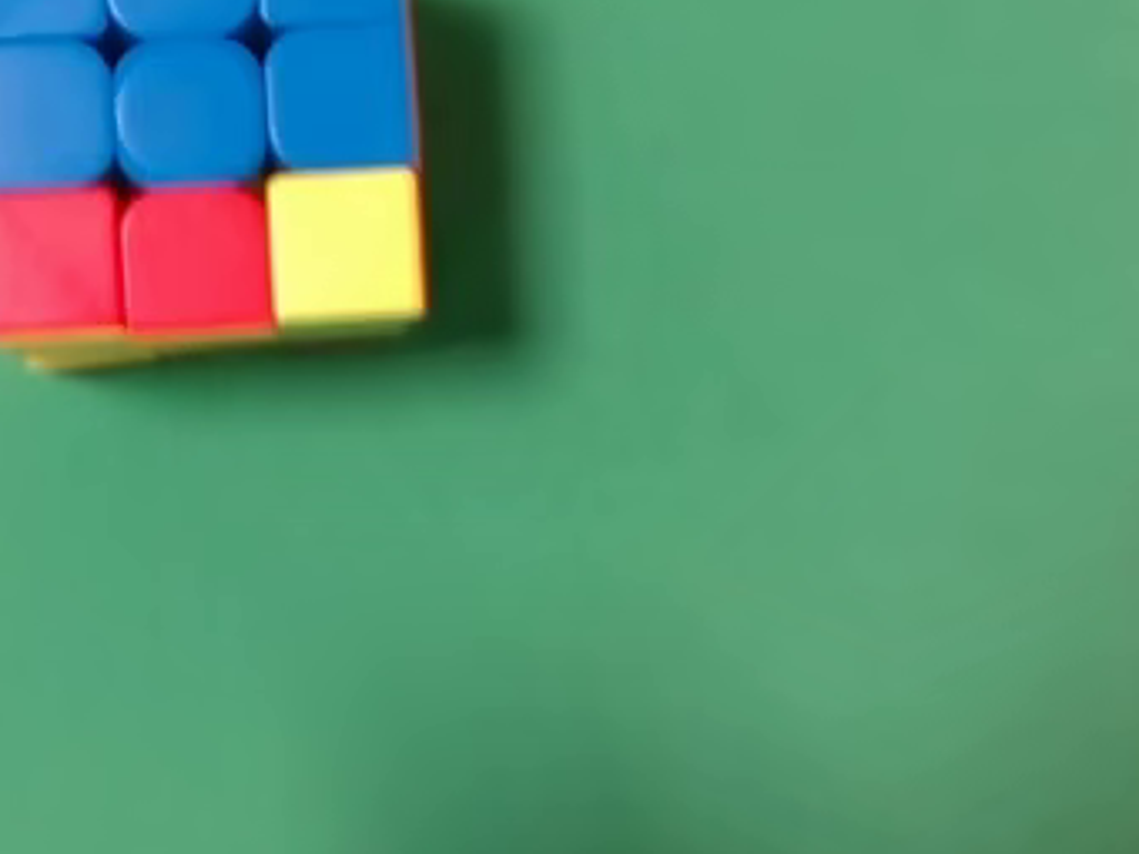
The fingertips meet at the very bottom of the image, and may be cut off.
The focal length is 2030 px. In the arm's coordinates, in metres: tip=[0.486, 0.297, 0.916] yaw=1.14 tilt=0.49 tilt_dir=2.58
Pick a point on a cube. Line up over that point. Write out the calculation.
Cube: pixel (185, 58)
Going straight down, the gripper lands at: (215, 621)
Offset right in the image: about -0.006 m
Offset up in the image: about 0.072 m
Image right, in the arm's axes = (cos(yaw), sin(yaw)) = (cos(1.14), sin(1.14)) = (0.418, 0.909)
Image up, in the arm's axes = (-sin(yaw), cos(yaw)) = (-0.909, 0.418)
Move = offset right * image right + offset up * image up = -0.006 * (0.418, 0.909) + 0.072 * (-0.909, 0.418) = (-0.068, 0.025) m
New position = tip + move = (0.486, 0.297) + (-0.068, 0.025) = (0.418, 0.322) m
Distance to move = sqrt((-0.068)^2 + 0.025^2) = 0.072 m
Lined up before moving (within 0.02 m)? 0.072 >= 0.02, so no
